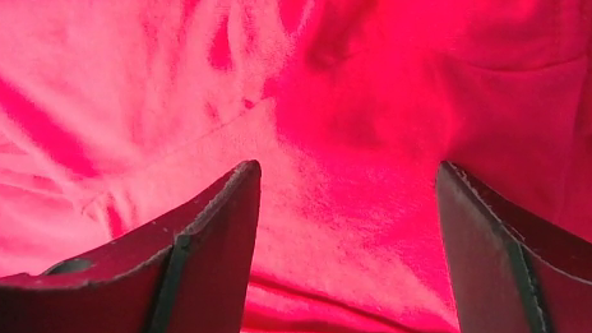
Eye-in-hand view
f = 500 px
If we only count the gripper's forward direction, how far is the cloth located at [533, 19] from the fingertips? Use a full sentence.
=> The along-axis distance from the fingertips to the cloth located at [533, 19] works out to 17 mm.
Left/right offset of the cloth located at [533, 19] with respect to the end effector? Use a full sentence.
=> Relative to the jaws, the side-to-side position of the cloth located at [533, 19] is 47 mm to the right.
